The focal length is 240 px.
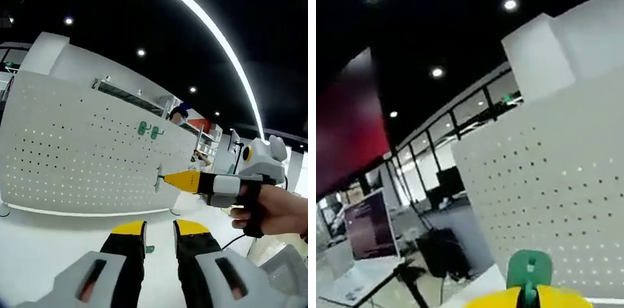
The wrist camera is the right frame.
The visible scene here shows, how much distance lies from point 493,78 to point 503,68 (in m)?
0.263

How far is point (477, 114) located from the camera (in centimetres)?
432.7

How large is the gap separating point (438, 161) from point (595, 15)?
4.256m

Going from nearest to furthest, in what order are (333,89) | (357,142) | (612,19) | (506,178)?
(506,178) < (357,142) < (333,89) < (612,19)

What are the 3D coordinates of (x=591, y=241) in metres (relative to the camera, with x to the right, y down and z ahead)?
(0.185, 0.137, 0.318)

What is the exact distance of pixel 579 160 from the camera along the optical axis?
31.1 centimetres

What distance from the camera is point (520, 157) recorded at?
1.272 feet

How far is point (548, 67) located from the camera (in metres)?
2.462

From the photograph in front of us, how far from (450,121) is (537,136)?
4636 millimetres

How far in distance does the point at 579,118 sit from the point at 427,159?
17.931 feet

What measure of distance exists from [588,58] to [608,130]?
2576mm

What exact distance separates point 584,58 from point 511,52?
90.6 cm

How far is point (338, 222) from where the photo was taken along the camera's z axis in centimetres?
424.0

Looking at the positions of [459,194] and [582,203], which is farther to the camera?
[459,194]

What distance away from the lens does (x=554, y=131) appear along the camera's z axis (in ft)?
1.085

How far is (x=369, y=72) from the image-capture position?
63.9cm

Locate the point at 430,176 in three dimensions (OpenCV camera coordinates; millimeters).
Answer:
(-940, 507, 5648)

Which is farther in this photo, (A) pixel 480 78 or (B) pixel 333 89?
(A) pixel 480 78

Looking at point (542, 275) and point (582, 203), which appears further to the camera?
point (582, 203)

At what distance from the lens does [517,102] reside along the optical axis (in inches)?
143.70

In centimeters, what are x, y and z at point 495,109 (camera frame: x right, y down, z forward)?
(41.3, -75.7, 399.3)

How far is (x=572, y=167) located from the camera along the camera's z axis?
321 millimetres

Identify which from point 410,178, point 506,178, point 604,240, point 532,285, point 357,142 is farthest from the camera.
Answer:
point 410,178
